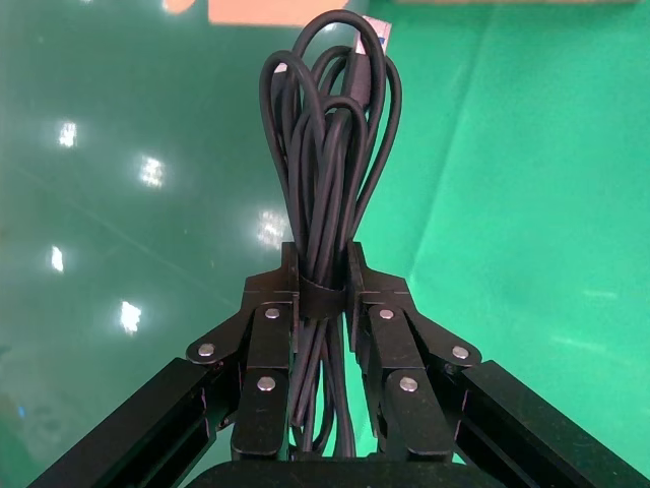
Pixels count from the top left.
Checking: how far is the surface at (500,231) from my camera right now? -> approximately 34.0 cm
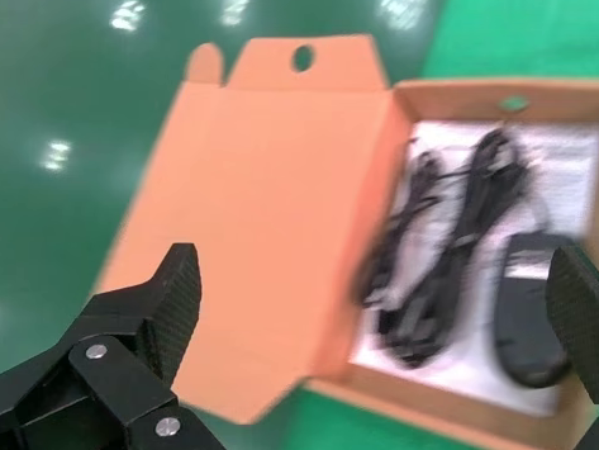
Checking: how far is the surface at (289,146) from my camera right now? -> approximately 52.3 cm
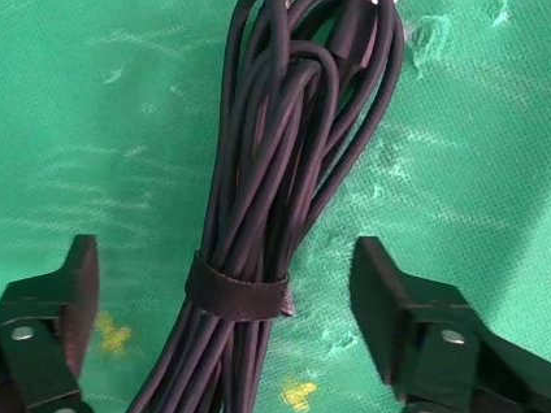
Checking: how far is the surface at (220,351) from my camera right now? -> approximately 15.8 cm
